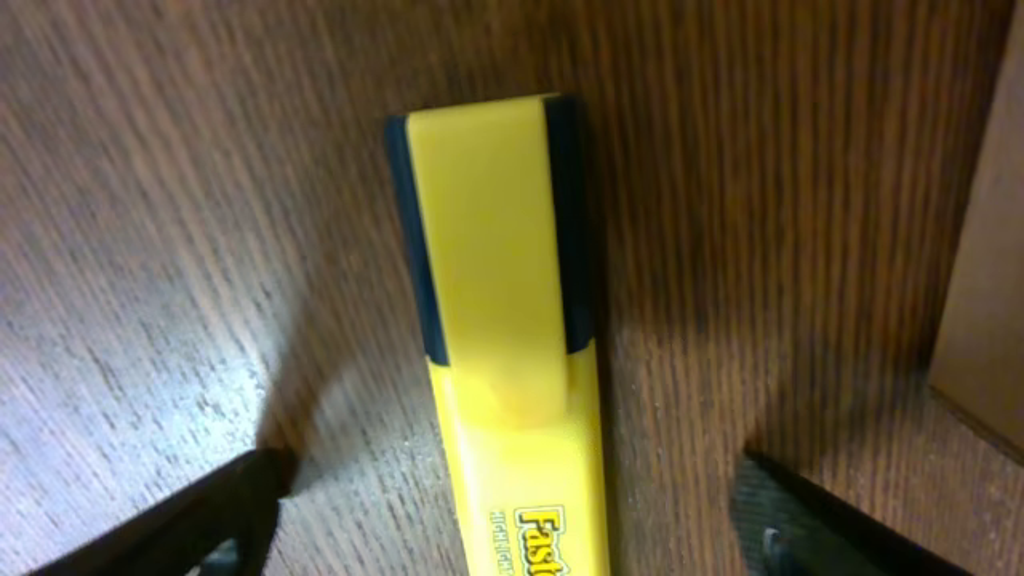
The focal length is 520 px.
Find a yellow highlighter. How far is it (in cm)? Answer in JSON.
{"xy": [485, 157], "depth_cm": 6.1}
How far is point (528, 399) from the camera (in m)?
0.073
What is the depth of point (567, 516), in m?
0.084
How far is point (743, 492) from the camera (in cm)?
9.1
